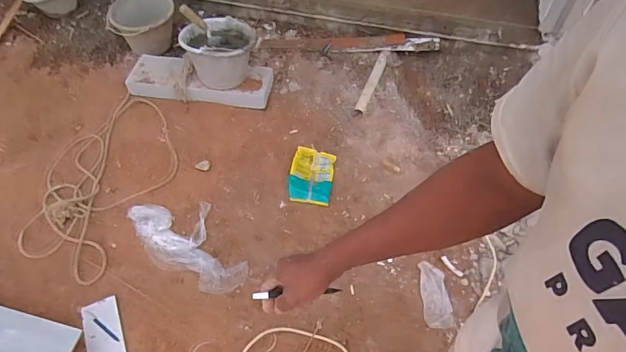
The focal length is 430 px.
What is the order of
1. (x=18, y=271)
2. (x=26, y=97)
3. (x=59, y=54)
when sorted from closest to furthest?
(x=18, y=271) → (x=26, y=97) → (x=59, y=54)

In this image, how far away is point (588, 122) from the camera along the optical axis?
0.749 ft

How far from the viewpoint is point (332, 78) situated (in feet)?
6.774

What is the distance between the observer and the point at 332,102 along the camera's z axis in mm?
1982

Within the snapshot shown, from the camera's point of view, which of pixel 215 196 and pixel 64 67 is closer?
pixel 215 196

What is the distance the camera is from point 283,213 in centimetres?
161.9

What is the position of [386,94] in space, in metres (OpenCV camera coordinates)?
(0.336, -0.371, 1.971)

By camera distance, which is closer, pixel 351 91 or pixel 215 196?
pixel 215 196

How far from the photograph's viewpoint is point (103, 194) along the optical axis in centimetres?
162.5

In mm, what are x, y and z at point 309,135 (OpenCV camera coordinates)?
(-15, -173, 1846)

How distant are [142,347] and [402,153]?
48.17 inches

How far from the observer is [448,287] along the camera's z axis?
150.1 cm

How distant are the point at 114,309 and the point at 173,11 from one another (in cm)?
143.0

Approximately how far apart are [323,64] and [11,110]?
142.4cm

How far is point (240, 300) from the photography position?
141.8cm

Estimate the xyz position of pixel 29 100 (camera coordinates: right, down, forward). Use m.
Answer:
(-1.279, -0.340, 1.948)

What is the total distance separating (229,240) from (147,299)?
0.327 metres

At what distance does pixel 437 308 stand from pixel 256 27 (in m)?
1.694

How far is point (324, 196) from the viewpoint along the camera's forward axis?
167.4 centimetres

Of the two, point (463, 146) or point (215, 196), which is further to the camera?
point (463, 146)

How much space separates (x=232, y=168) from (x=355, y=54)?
87.7cm

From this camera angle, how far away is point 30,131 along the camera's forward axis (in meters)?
1.836

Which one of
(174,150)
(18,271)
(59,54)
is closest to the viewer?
(18,271)
